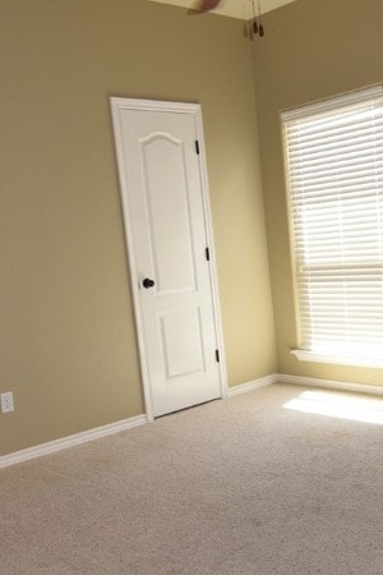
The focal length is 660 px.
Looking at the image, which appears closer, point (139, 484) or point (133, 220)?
point (139, 484)

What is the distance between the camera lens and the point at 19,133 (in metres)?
4.04

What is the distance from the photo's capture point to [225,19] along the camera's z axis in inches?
199

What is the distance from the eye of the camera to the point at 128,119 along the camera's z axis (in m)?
4.51

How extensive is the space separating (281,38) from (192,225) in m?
1.53

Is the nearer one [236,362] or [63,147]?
[63,147]

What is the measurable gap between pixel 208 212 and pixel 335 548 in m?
2.92

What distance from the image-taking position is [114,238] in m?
4.44

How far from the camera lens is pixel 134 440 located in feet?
13.8

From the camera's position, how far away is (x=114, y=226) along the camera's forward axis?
4435mm

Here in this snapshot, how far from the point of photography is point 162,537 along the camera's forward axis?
2756 millimetres

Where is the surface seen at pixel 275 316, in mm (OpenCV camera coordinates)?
(682, 235, 5348)

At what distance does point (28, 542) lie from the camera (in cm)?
287

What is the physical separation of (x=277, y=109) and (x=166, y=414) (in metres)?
2.43

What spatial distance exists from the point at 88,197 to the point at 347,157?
1.78 metres

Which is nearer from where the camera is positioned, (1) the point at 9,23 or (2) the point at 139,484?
(2) the point at 139,484

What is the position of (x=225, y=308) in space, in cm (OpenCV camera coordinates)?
(26, 16, 503)

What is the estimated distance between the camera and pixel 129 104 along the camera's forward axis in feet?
14.8

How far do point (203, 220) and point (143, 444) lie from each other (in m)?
1.71

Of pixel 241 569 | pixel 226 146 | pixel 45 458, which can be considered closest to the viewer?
pixel 241 569

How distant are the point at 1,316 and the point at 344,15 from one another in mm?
2976

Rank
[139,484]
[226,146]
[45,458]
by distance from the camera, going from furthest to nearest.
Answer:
[226,146] → [45,458] → [139,484]

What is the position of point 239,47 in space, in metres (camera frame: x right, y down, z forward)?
(0.37, -1.81, 5.16)
